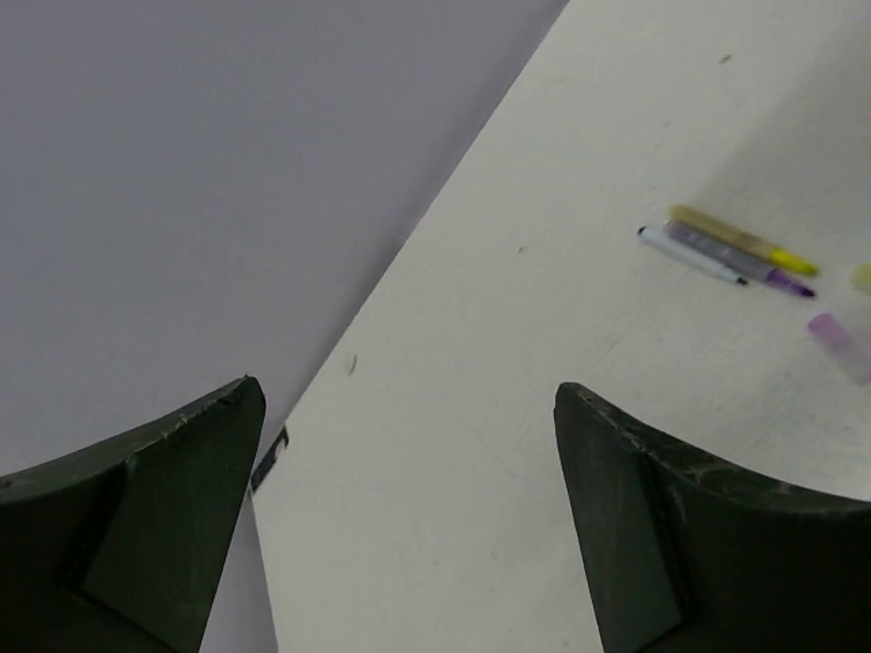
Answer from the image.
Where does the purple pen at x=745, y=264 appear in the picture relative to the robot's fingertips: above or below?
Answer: above
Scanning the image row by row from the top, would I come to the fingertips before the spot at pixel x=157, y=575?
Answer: yes
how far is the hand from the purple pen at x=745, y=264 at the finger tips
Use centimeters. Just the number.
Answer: 27.2
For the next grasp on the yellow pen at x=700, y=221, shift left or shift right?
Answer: right
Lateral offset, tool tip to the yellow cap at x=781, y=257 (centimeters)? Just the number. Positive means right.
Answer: 21.2
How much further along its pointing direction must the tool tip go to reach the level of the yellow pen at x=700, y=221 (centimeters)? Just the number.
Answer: 20.1
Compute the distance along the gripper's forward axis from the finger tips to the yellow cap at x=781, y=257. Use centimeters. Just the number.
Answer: 14.9
